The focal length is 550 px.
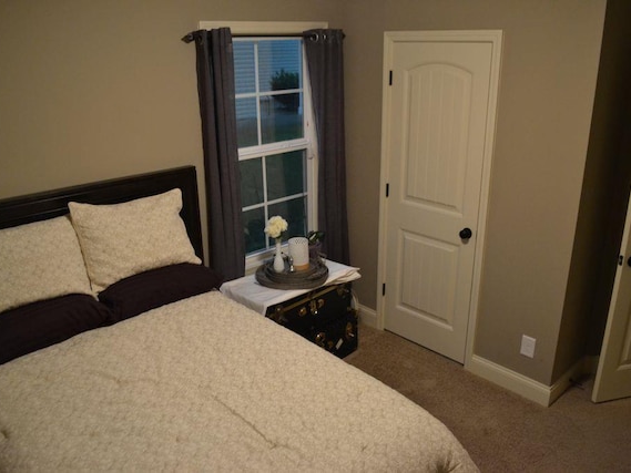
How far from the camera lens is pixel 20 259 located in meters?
2.31

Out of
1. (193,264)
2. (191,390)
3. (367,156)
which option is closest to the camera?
(191,390)

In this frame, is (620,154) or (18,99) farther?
(620,154)

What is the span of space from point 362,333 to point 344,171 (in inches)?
45.0

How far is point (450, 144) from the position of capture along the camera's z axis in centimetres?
317

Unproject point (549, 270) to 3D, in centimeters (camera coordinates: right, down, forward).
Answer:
(124, 18, 291)

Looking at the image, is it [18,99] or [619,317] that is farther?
[619,317]

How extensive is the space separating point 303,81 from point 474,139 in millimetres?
1181

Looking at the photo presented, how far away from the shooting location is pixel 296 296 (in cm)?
309

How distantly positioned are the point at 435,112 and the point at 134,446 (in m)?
2.38

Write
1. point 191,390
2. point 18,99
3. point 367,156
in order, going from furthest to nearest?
point 367,156 > point 18,99 > point 191,390

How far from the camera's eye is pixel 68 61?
8.36ft

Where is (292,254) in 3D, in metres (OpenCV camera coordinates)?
(-0.14, 0.10, 3.23)

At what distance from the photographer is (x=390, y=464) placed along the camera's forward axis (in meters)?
1.73

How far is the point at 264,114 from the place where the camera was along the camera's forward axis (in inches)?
135

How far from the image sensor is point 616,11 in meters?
2.52

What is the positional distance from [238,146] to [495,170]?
59.4 inches

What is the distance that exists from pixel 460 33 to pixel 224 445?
7.81 feet

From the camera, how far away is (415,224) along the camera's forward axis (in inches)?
137

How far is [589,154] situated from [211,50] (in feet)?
6.52

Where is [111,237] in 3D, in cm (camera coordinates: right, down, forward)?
(-96, 1, 259)

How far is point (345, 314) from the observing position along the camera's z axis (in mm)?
3423

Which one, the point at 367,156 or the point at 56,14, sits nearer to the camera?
the point at 56,14
